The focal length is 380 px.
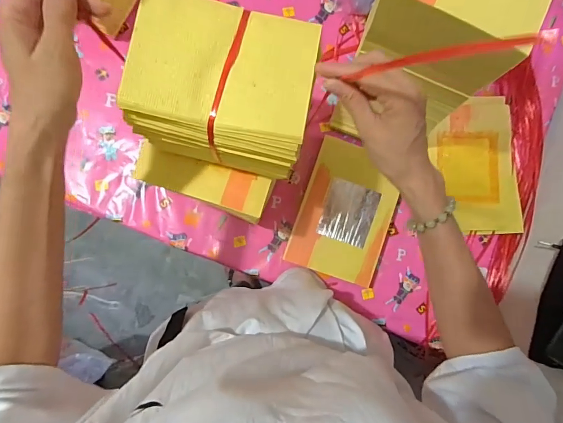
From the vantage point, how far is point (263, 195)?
0.47m

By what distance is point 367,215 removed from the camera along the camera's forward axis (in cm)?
63.6

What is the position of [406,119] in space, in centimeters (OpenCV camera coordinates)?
(10.5, -7.7, 30.5)

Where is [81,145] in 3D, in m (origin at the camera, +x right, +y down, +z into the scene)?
(-0.323, -0.107, 0.638)

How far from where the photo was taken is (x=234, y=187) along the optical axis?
46.9 centimetres

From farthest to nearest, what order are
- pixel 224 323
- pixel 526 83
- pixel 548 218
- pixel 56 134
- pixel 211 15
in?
pixel 526 83 → pixel 548 218 → pixel 224 323 → pixel 211 15 → pixel 56 134

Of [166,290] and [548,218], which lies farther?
[166,290]

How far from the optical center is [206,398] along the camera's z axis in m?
0.25

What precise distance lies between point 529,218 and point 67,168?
80.0 cm

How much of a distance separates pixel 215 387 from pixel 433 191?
9.57 inches

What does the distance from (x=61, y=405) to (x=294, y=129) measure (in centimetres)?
31.5

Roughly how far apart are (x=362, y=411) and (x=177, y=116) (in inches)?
10.92

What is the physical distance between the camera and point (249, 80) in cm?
34.1

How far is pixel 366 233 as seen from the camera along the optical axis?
2.076 ft

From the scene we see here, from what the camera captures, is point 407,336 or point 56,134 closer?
point 56,134

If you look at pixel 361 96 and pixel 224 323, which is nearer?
pixel 361 96

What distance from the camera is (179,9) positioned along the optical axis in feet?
1.11

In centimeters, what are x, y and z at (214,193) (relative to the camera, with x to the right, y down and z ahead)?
(-8.1, -2.2, 46.9)

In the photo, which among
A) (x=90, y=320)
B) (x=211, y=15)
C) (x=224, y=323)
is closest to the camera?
(x=211, y=15)

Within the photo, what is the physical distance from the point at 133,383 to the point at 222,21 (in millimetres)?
326

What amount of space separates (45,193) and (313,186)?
404 millimetres

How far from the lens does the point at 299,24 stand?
13.68 inches

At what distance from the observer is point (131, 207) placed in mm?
650
